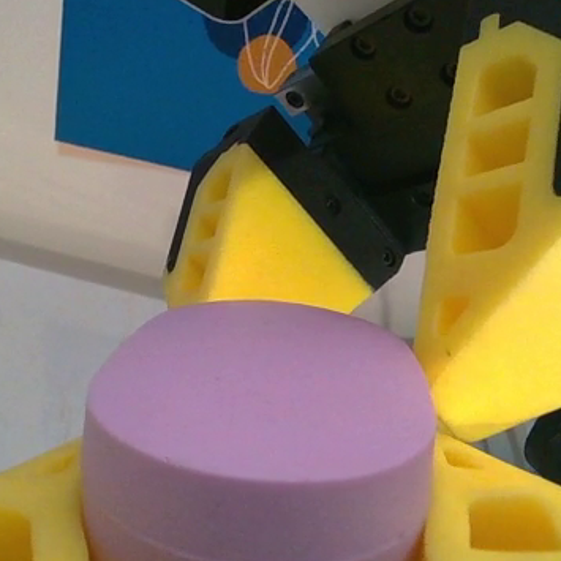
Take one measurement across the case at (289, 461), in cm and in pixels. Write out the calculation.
Actual size ≈ 3.5 cm
Opposite edges: (82, 461), (432, 461)
Size in the image = 432 − 82 = 350 px
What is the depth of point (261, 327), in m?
0.083
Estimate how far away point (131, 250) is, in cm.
75.7
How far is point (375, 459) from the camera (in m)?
0.056
